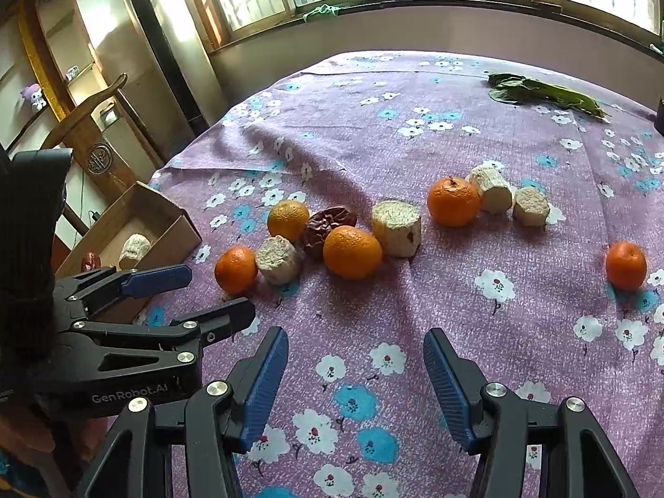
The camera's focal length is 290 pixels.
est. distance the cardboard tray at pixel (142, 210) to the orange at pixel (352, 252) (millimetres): 346
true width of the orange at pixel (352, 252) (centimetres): 3.5
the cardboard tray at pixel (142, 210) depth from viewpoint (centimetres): 32.3
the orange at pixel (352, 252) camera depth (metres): 0.166
